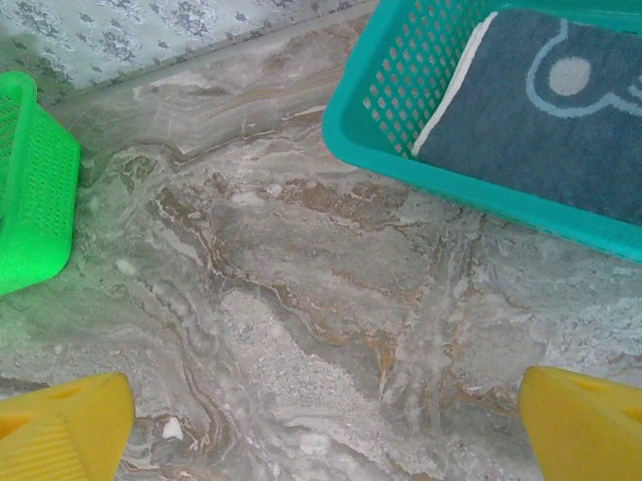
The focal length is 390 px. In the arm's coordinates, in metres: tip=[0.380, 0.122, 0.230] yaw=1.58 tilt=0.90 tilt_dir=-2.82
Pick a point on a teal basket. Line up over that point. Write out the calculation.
Teal basket: at (401, 130)
Going straight down, the gripper lands at: (435, 398)
Error right in the image ≈ 0.005 m, after correcting for the viewing angle (in raw pixels, the point is left of the landing spot)
Error up in the image ≈ 0.193 m
Image right, in the arm's axes = (cos(yaw), sin(yaw)) = (cos(1.58), sin(1.58)) = (-0.009, 1.000)
Image up, in the arm's axes = (-sin(yaw), cos(yaw)) = (-1.000, -0.009)
Move = error right * image right + error up * image up = 0.005 * (-0.009, 1.000) + 0.193 * (-1.000, -0.009) = (-0.193, 0.003) m
Target = tip + move = (0.380, 0.122) + (-0.193, 0.003) = (0.187, 0.125) m
Distance to move = sqrt((-0.193)^2 + 0.003^2) = 0.193 m
Lined up to begin with (within 0.02 m)? 0.193 >= 0.02, so no
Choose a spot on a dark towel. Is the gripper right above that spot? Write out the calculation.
Dark towel: at (542, 120)
Going straight down, the gripper lands at: (435, 398)
Error right in the image ≈ 0.100 m
Error up in the image ≈ 0.174 m
Image right, in the arm's axes = (cos(yaw), sin(yaw)) = (cos(1.58), sin(1.58)) = (-0.009, 1.000)
Image up, in the arm's axes = (-sin(yaw), cos(yaw)) = (-1.000, -0.009)
Move = error right * image right + error up * image up = 0.100 * (-0.009, 1.000) + 0.174 * (-1.000, -0.009) = (-0.175, 0.098) m
Target = tip + move = (0.380, 0.122) + (-0.175, 0.098) = (0.205, 0.220) m
Distance to move = sqrt((-0.175)^2 + 0.098^2) = 0.201 m
Lined up (within 0.02 m)? 0.201 >= 0.02, so no
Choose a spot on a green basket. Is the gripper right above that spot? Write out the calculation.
Green basket: at (35, 191)
Going straight down, the gripper lands at: (435, 398)
Error right in the image ≈ -0.376 m
Error up in the image ≈ 0.207 m
Image right, in the arm's axes = (cos(yaw), sin(yaw)) = (cos(1.58), sin(1.58)) = (-0.009, 1.000)
Image up, in the arm's axes = (-sin(yaw), cos(yaw)) = (-1.000, -0.009)
Move = error right * image right + error up * image up = -0.376 * (-0.009, 1.000) + 0.207 * (-1.000, -0.009) = (-0.204, -0.378) m
Target = tip + move = (0.380, 0.122) + (-0.204, -0.378) = (0.176, -0.256) m
Distance to move = sqrt((-0.204)^2 + (-0.378)^2) = 0.430 m
Lined up (within 0.02 m)? 0.430 >= 0.02, so no
